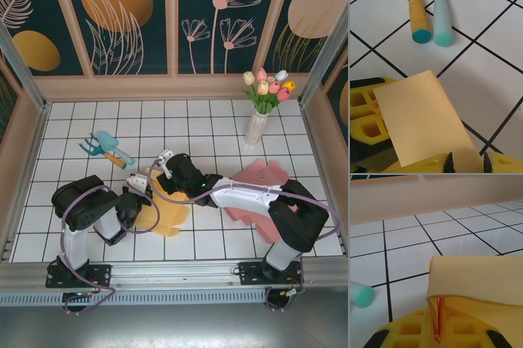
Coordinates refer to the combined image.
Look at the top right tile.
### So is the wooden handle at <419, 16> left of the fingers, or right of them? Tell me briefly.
For the wooden handle at <419, 16>, it's left.

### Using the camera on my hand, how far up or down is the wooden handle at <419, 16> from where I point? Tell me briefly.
Just 2.1 inches up.

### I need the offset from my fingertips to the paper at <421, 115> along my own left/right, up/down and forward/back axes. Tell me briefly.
1.1 inches left, 0.5 inches up and 1.0 inches forward, gripper frame.

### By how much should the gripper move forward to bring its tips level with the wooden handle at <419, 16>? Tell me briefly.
Approx. 7.9 inches.

